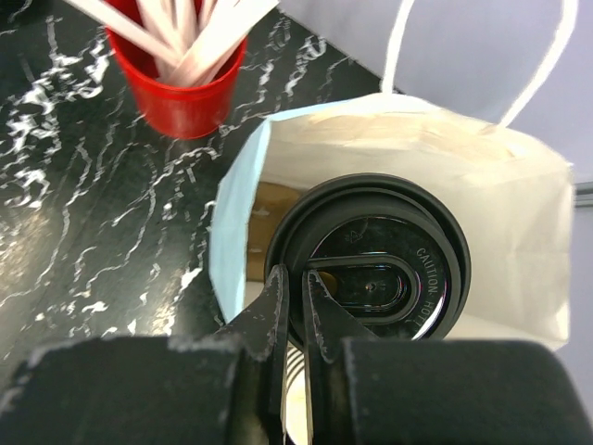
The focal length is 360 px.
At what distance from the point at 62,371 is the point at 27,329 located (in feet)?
1.448

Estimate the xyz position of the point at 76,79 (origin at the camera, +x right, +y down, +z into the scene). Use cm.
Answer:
(-24.2, -15.9, 38.8)

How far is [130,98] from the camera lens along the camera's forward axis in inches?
15.86

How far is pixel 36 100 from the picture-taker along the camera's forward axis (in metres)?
0.378

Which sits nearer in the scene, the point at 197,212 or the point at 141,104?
the point at 141,104

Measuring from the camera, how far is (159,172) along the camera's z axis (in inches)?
16.21

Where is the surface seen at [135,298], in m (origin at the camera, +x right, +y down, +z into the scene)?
(-0.184, 0.080, 0.403)

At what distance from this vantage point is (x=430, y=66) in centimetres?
43.4

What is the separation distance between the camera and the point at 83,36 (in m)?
0.391

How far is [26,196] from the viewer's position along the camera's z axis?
375 mm

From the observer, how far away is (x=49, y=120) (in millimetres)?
381

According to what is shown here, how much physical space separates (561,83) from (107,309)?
538mm

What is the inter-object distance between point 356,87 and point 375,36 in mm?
69

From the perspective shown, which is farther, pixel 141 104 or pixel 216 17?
pixel 141 104

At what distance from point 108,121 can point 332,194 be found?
1.151ft

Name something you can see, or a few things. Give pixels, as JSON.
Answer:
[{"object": "pale blue bag", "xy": [508, 206]}]

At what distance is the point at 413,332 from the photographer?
0.506 ft

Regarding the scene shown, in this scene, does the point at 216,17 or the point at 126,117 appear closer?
the point at 216,17
